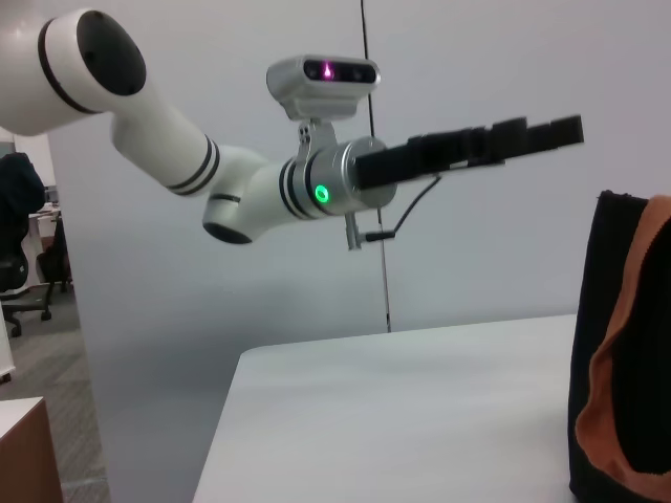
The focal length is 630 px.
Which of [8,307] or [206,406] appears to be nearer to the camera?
[206,406]

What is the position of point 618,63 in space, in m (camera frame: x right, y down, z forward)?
(0.336, -0.232, 0.783)

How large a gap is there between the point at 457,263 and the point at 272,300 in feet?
0.806

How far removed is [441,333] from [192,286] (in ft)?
1.061

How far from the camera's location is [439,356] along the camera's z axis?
27.94 inches

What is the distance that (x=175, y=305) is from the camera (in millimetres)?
823

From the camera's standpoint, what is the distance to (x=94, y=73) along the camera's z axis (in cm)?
42.4

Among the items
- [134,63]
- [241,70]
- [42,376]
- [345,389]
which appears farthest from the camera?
[42,376]

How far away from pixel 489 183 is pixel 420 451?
0.409 m

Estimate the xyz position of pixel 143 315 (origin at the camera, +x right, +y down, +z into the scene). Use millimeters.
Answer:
(-258, 81, 824)

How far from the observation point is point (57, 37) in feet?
1.361

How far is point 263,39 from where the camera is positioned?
76.1cm

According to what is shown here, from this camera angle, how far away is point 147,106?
473mm

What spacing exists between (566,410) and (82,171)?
24.08 inches

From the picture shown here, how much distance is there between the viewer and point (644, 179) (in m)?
0.811

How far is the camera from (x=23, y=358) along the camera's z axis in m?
3.011

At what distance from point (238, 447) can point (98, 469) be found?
5.022ft

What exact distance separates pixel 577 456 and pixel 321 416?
0.242 metres

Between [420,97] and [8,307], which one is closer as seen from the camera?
[420,97]

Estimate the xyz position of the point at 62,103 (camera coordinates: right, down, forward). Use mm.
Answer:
(-190, -102, 434)

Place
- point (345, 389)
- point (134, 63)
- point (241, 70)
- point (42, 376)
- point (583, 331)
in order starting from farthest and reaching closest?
point (42, 376) → point (241, 70) → point (345, 389) → point (134, 63) → point (583, 331)

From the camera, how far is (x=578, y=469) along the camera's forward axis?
40.8cm

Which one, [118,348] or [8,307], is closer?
[118,348]
